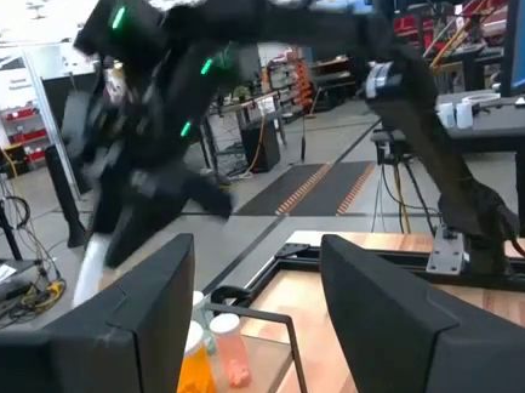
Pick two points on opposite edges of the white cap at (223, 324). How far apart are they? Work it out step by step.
Physical span ≈ 2.6 cm
Opposite edges: (210, 329), (239, 319)
Span in pixels = √((239 − 210)² + (329 − 319)²) = 31 px
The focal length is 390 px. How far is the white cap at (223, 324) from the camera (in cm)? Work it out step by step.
Distance from the camera = focal length × physical span / span in pixels = 390 × 2.6 / 31 = 32.7 cm
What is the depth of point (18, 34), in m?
4.317
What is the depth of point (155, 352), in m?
0.069
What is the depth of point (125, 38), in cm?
31.6
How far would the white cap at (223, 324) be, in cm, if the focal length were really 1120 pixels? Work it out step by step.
Distance from the camera = focal length × physical span / span in pixels = 1120 × 2.6 / 31 = 93.9 cm
